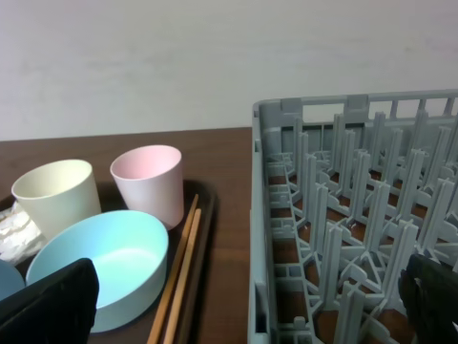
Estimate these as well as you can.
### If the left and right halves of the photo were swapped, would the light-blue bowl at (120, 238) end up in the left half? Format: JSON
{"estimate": "no"}

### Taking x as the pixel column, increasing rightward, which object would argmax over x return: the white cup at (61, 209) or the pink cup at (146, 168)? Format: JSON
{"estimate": "the pink cup"}

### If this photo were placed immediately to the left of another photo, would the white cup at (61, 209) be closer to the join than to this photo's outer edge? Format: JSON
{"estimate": "no"}

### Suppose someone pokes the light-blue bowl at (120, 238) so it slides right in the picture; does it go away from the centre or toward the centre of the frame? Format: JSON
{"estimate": "toward the centre"}

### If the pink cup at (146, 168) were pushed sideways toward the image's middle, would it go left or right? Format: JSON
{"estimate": "right"}

